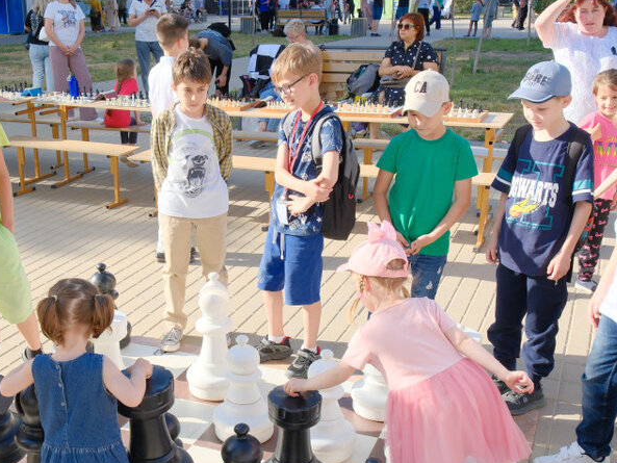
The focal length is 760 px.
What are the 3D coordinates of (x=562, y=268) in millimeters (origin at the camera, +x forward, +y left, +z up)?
(3404, -1057, -167)

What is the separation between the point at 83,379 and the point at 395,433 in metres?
1.04

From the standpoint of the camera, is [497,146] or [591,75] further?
[497,146]

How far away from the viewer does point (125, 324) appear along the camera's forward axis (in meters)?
3.86

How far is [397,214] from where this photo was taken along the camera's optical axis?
373cm

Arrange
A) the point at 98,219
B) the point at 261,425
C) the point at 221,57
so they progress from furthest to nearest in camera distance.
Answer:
the point at 221,57 > the point at 98,219 > the point at 261,425

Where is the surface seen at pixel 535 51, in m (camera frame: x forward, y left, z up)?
(19.98, -5.42, 4.34)

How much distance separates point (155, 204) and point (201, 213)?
3272 mm

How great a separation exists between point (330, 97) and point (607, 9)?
4.31 metres

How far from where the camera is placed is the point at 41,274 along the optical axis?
528cm

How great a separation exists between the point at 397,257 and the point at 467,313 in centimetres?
248

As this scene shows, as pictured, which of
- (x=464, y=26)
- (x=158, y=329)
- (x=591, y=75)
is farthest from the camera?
(x=464, y=26)

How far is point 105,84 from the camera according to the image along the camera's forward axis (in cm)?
1465

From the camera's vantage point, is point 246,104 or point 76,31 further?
point 76,31

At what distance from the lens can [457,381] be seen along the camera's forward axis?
2.53m

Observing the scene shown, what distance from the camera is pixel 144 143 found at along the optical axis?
9078 millimetres

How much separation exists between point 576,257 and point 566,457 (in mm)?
2324

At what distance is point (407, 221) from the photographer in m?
3.70

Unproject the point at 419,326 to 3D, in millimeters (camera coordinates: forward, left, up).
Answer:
(2529, -355, -311)

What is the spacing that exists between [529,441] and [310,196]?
57.2 inches

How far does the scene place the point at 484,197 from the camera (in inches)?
250

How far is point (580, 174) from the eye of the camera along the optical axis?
3440 millimetres

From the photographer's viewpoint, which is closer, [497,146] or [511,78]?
[497,146]
